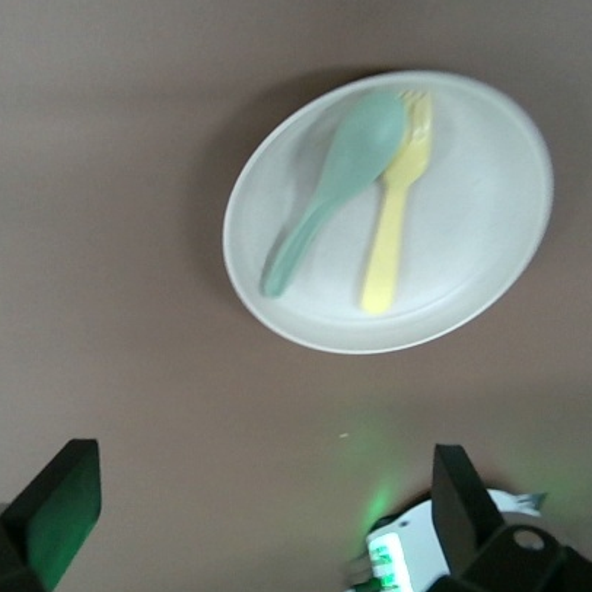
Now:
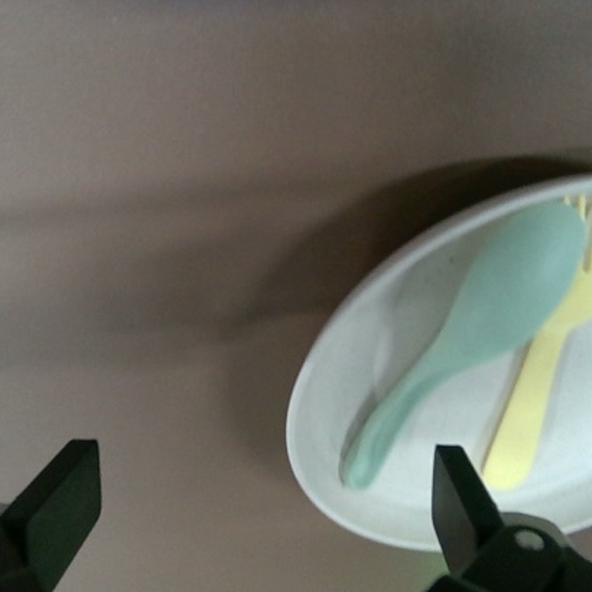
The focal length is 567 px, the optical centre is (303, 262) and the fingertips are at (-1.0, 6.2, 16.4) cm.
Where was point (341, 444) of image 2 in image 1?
[263, 265]
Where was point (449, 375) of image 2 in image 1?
[333, 208]
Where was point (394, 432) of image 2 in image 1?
[297, 255]
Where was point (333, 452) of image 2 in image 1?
[256, 269]
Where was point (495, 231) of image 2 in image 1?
[353, 106]
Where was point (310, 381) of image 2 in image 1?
[240, 204]
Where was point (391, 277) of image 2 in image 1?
[286, 131]
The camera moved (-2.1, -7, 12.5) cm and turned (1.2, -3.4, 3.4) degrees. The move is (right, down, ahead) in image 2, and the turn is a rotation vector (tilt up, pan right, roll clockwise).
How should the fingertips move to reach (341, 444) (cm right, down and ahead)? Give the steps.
Same point in image 1: (263, 265)
Lens distortion: small
With the camera's turn undone = (263, 265) rotated by (-1.2, 3.4, -3.4) degrees = (297, 278)
Disparity in y = 278 − 444 = -166 px
Pixels from centre = 278 − 262 = 16 px
Depth = (focal length × move down − pixels from centre × move ahead) ÷ disparity = (567 × (-7) − 16 × 12.5) ÷ (-166) = (-3969 − 200) ÷ (-166) = -4169 ÷ (-166) = 25.1 cm
Right of the camera = (x − centre x) × depth ÷ focal length = (341 − 303) × 25.1 ÷ 567 = 1.7 cm
Down from the camera = (y − centre y) × depth ÷ focal length = (444 − 262) × 25.1 ÷ 567 = 8.1 cm
From the fingertips = (right, down, depth) − fingertips = (1.7, 8.1, 25.1) − (-1.0, 6.2, 16.4) = (2.7, 1.9, 8.7) cm
Between the fingers? no
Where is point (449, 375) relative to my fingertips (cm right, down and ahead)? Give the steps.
Same point in image 1: (333, 208)
Lens distortion: small
With the camera's turn undone = (333, 208) rotated by (-1.2, 3.4, -3.4) degrees = (364, 217)
Disparity in y = 217 − 375 = -158 px
Pixels from centre = 217 − 262 = -45 px
Depth = (focal length × move down − pixels from centre × move ahead) ÷ disparity = (567 × (-7) − (-45) × 12.5) ÷ (-158) = (-3969 − (-562.5)) ÷ (-158) = -3406.5 ÷ (-158) = 21.6 cm
Right of the camera = (x − centre x) × depth ÷ focal length = (449 − 303) × 21.6 ÷ 567 = 5.6 cm
Down from the camera = (y − centre y) × depth ÷ focal length = (375 − 262) × 21.6 ÷ 567 = 4.3 cm
From the fingertips = (right, down, depth) − fingertips = (5.6, 4.3, 21.6) − (-1.0, 6.2, 16.4) = (6.6, -1.9, 5.2) cm
Between the fingers? no
